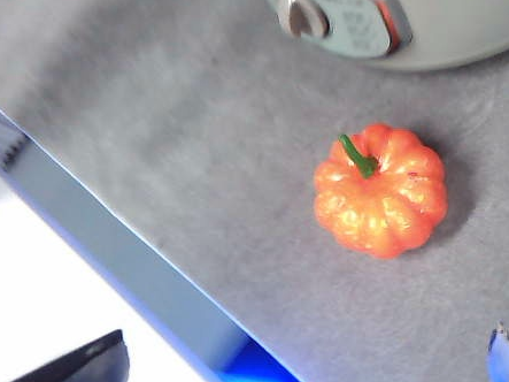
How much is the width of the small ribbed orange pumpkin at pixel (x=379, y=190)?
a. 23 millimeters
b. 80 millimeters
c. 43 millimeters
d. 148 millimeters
b.
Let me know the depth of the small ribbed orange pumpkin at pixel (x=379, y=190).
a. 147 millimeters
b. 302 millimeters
b.
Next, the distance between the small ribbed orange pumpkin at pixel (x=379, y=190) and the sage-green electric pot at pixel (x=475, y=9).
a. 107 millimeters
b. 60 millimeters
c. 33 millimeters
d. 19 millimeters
a.
